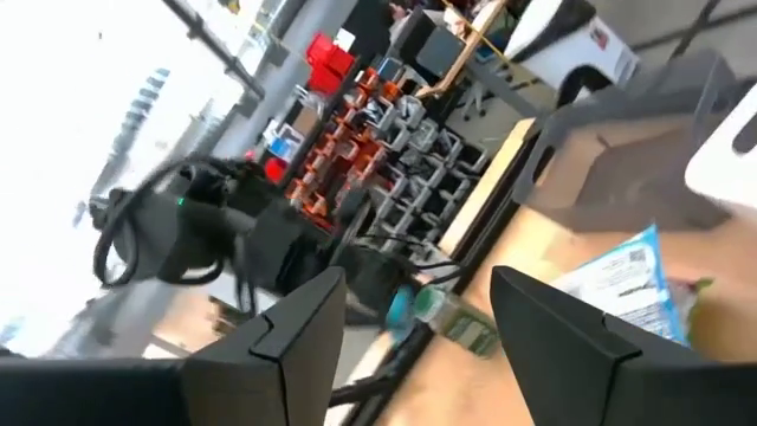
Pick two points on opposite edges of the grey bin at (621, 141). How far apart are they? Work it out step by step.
Actual span ≈ 15.1 cm
Edge pixels: (626, 85), (626, 231)
Span in the image = 231 - 85 = 146 px
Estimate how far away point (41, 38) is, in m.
2.555
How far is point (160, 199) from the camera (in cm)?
27.6
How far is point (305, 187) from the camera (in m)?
2.170
